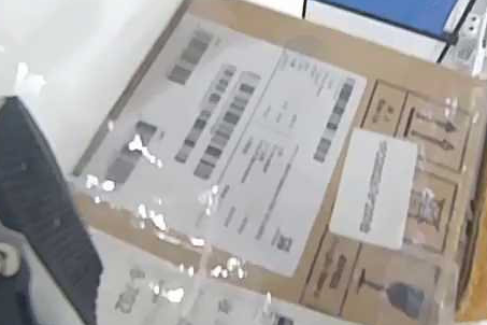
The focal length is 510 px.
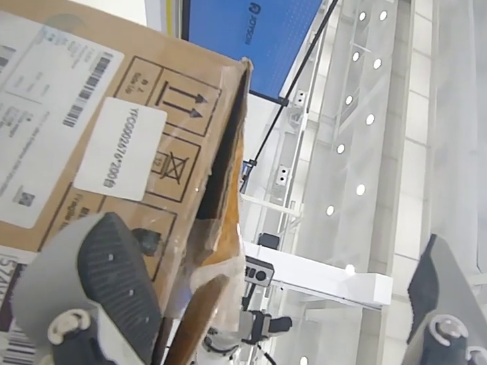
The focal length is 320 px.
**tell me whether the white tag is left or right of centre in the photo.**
left

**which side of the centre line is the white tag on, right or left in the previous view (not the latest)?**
right

